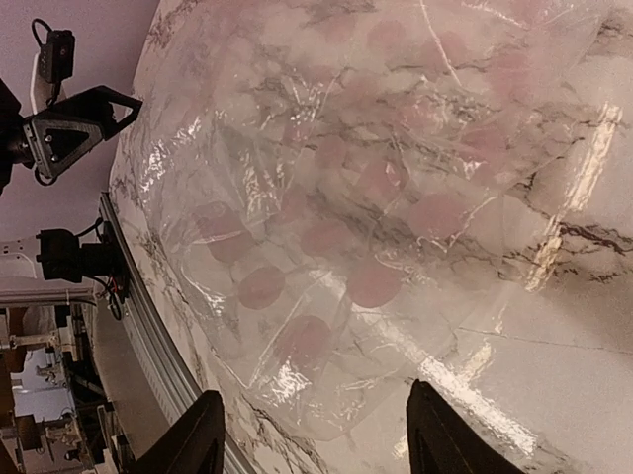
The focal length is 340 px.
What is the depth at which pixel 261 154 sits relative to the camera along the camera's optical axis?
0.836 feet

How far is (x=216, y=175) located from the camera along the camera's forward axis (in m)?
0.30

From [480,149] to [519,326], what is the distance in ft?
0.27

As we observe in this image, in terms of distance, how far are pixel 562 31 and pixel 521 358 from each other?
0.15 meters

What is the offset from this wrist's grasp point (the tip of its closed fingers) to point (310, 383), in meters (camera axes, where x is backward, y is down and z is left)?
(-0.124, 0.050, 0.000)

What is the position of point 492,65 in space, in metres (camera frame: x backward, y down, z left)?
(-0.133, -0.081, -0.088)

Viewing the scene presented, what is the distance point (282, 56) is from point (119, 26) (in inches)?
21.67

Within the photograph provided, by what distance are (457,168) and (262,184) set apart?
0.15 m

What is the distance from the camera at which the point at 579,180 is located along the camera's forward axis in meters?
0.11

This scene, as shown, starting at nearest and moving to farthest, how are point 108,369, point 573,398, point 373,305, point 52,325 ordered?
point 573,398 → point 373,305 → point 108,369 → point 52,325

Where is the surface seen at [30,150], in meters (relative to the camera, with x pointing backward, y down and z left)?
(-0.288, -0.095, 0.314)

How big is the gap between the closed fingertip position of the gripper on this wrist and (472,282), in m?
0.10

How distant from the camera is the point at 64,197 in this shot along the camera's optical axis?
2.135ft

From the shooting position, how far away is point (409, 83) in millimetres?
166

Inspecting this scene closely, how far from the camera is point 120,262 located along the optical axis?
537 mm

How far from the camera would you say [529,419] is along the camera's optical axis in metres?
0.12

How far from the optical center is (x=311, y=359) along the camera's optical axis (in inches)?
8.53

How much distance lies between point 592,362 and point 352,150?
16.8cm

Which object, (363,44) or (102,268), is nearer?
(363,44)

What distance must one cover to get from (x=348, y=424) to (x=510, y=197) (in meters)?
0.16

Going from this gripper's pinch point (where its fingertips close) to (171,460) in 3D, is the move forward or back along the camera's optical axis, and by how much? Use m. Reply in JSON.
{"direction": "back", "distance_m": 0.034}

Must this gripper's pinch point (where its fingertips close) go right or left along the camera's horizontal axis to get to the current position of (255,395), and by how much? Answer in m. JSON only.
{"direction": "left", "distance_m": 0.045}

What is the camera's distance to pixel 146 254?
44.4 cm

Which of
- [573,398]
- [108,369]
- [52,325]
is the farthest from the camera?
[52,325]

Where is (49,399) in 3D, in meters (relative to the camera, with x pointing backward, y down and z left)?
(-2.721, 1.836, 2.871)

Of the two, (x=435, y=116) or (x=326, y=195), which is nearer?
(x=435, y=116)
